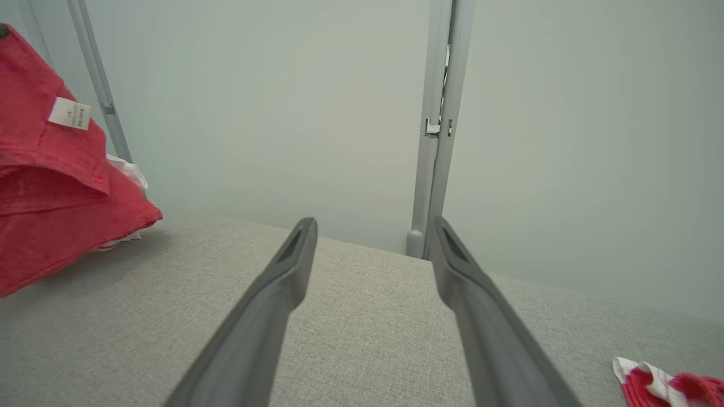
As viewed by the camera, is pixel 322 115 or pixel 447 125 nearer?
pixel 447 125

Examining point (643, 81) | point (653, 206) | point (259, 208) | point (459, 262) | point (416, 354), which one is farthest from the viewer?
point (259, 208)

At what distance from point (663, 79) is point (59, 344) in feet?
2.759

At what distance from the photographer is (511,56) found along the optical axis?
0.479 metres

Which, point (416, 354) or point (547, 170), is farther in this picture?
point (547, 170)

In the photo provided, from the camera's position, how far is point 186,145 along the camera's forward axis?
79.4cm

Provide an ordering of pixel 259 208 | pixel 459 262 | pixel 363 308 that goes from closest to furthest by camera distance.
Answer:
pixel 459 262 → pixel 363 308 → pixel 259 208

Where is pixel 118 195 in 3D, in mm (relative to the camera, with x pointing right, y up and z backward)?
(-286, 9, -319)

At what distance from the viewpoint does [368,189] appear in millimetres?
660

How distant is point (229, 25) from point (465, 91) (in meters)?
0.530

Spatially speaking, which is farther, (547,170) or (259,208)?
(259,208)

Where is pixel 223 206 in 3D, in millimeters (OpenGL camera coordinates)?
(-420, -7, -844)

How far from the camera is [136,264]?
1.083ft

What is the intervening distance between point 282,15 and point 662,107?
2.334 feet

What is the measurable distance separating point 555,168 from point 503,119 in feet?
0.453

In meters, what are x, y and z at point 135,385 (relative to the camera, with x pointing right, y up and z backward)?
(-0.169, -0.136, -0.199)

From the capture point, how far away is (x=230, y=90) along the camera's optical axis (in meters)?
0.673

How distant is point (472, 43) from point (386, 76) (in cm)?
16.4

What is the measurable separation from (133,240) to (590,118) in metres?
0.755

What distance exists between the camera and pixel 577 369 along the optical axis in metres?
0.219

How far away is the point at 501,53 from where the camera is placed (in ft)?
1.580

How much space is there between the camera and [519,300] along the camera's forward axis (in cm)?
30.1

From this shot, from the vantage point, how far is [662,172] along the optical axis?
1.546 ft
